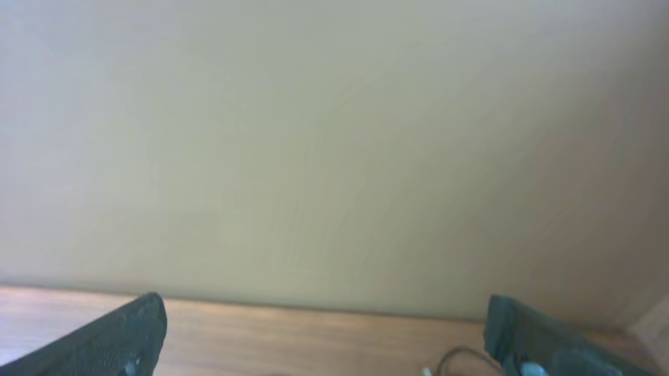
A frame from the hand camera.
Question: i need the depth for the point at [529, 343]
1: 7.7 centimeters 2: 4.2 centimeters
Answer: 1: 7.7 centimeters

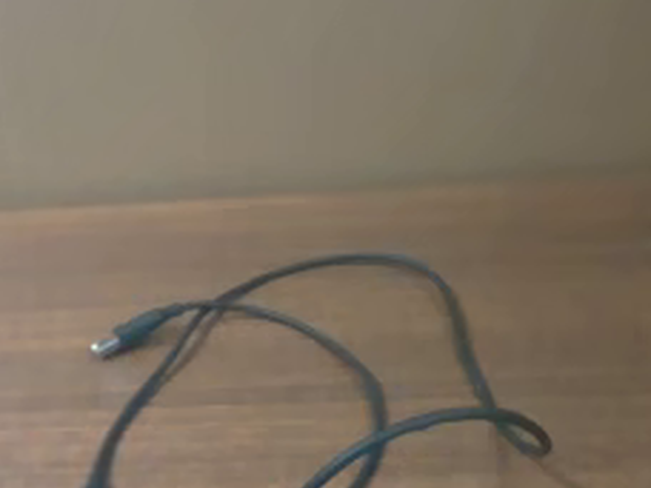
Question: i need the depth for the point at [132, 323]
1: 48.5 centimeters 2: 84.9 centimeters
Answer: 1: 48.5 centimeters

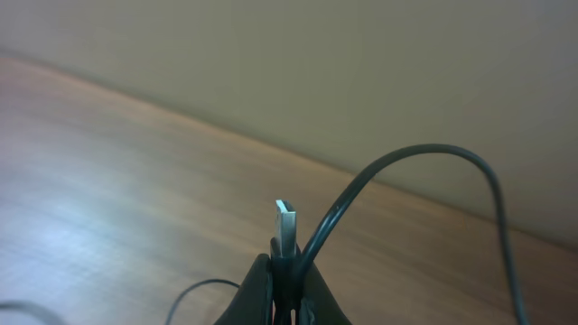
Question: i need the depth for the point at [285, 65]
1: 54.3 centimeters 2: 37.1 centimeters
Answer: 2: 37.1 centimeters

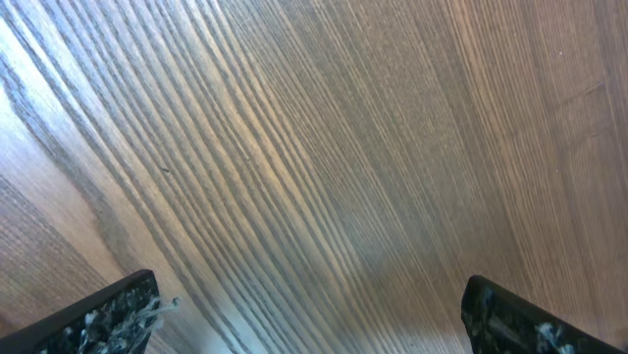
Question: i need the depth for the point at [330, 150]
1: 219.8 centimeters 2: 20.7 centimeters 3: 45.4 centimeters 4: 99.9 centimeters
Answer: 2: 20.7 centimeters

